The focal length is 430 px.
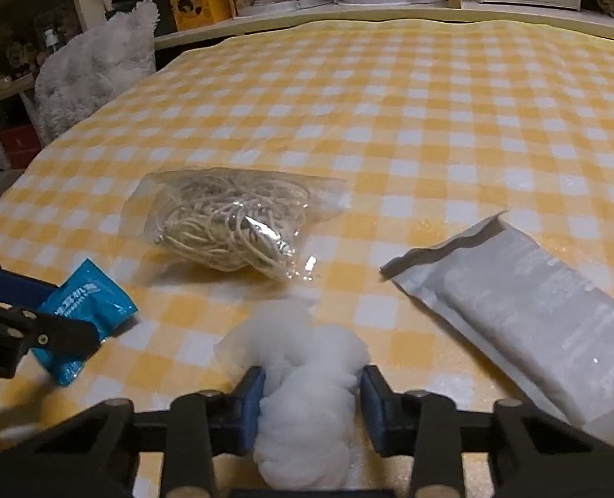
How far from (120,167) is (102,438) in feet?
1.024

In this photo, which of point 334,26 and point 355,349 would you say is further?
point 334,26

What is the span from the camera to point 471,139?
292 mm

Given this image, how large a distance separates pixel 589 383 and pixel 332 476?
106 mm

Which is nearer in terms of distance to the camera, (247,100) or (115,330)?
(115,330)

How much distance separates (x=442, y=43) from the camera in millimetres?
443

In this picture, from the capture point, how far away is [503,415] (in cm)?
7.8

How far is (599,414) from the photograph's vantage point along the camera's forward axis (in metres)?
0.123

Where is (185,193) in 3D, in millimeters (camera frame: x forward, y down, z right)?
(236, -32, -69)

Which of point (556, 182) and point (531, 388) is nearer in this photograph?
point (531, 388)

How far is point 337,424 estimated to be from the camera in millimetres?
115

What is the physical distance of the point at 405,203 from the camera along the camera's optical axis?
254 millimetres

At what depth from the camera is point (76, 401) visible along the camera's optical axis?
0.182 m

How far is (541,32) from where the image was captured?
17.14 inches

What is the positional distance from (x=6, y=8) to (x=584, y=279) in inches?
59.96

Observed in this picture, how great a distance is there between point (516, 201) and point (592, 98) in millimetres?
197

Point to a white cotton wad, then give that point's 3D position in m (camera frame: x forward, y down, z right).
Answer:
(307, 388), at (0.120, 0.041, 0.000)

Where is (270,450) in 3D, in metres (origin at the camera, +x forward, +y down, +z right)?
(0.111, 0.057, -0.011)
